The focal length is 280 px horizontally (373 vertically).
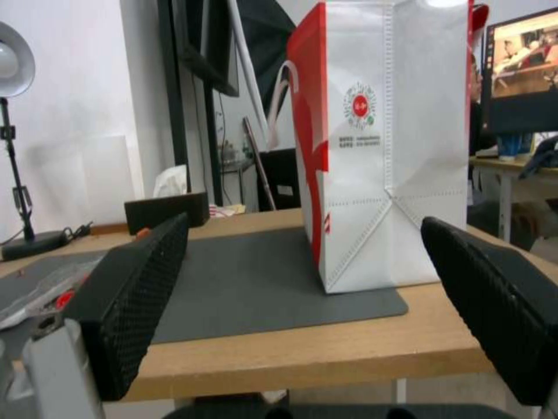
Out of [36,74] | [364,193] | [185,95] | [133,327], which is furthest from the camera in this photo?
[185,95]

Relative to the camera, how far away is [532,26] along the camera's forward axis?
1122 mm

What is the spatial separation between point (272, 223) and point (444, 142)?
51.5cm

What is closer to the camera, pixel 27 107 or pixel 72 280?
pixel 72 280

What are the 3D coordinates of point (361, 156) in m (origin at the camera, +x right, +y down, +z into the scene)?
(0.107, -0.051, 0.368)

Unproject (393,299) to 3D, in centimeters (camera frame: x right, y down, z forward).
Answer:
(14.6, 8.8, 36.1)

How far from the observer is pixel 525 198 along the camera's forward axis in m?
1.253

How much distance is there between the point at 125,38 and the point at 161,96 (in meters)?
0.220

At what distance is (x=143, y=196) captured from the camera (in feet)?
3.121

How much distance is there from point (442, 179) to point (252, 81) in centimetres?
113.8

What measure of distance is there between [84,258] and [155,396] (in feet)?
1.763

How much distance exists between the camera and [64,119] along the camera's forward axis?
3.023 ft

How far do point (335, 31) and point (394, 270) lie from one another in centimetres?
24.7

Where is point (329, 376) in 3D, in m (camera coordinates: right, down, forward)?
(0.049, 0.123, 0.273)

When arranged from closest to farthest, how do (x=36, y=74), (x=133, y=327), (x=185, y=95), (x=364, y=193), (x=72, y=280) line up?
(x=133, y=327)
(x=364, y=193)
(x=72, y=280)
(x=36, y=74)
(x=185, y=95)

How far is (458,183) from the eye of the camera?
0.365 meters

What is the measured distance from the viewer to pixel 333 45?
0.345 metres

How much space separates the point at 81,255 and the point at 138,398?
56.0 cm

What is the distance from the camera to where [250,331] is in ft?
1.099

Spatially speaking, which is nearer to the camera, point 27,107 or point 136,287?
point 136,287

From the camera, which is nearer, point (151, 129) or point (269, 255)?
point (269, 255)

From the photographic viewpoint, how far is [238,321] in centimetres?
36.0

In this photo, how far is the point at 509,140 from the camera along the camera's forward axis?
1.248 metres
